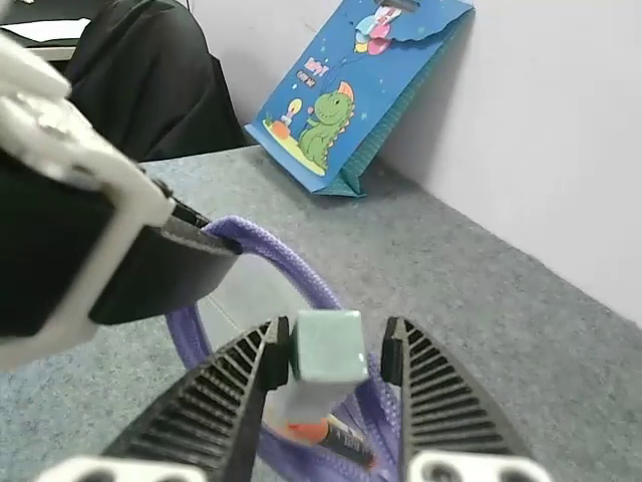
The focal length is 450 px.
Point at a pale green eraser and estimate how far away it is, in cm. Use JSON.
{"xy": [328, 351], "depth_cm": 11.7}
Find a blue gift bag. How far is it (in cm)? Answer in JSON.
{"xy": [333, 109], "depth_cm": 53.6}
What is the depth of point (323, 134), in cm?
53.6
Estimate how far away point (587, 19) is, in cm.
39.3
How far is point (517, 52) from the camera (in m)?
0.448
